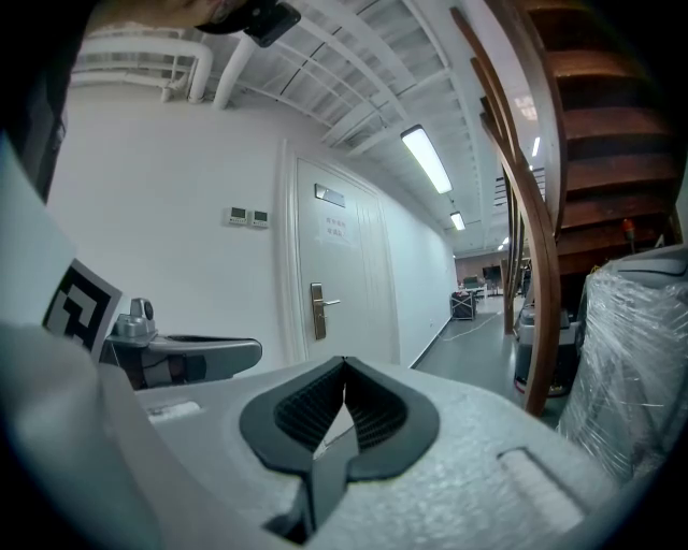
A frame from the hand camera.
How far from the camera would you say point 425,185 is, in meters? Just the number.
2.093

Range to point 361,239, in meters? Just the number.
1.258

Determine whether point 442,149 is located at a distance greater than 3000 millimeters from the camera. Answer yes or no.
no

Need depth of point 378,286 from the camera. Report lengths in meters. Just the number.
1.338

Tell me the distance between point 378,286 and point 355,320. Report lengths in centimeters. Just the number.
38.6

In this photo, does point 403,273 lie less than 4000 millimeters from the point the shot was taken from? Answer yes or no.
yes

